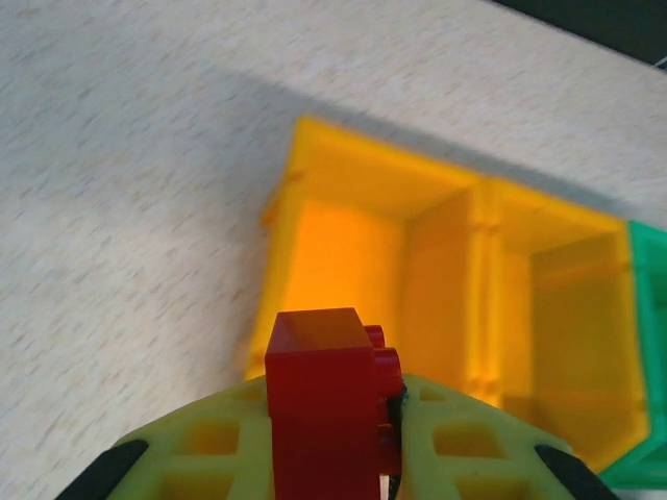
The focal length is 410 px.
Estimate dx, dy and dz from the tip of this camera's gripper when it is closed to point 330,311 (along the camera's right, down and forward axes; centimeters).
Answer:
(-0.2, -1.9, 0.7)

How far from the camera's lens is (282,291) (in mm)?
190

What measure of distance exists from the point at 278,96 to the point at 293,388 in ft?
0.878

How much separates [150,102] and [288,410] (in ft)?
0.843

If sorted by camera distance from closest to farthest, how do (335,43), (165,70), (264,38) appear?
(165,70), (264,38), (335,43)

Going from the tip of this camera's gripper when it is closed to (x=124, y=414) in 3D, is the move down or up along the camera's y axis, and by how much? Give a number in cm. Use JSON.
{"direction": "down", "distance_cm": 5.6}

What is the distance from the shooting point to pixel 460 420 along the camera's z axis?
0.069 metres

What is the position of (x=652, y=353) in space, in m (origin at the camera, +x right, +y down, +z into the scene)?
(0.207, 0.068, 0.260)

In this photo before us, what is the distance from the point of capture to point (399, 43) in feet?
1.156

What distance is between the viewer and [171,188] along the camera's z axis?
0.256m

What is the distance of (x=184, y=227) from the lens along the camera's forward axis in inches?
9.98

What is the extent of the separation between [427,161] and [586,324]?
17.7 centimetres

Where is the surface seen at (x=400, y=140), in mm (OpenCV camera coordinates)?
(54, -88, 328)

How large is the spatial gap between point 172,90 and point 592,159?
39.3cm

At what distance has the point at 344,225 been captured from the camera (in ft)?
0.950

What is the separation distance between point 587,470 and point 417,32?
383 mm

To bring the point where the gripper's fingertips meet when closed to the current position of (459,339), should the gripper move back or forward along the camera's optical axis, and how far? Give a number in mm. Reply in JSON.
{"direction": "forward", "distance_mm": 137}

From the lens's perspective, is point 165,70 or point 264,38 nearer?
point 165,70

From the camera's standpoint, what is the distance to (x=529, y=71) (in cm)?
40.3

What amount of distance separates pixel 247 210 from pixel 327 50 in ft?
0.505

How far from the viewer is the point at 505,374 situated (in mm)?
307

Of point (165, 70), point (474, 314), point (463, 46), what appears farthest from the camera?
point (463, 46)

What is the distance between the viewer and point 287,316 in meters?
0.097

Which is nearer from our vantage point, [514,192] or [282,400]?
[282,400]

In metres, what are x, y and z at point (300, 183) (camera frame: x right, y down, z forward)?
(-0.016, -0.033, 0.204)

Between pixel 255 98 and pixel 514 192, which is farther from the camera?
pixel 255 98

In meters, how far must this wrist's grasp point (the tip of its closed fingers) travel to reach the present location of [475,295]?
0.157
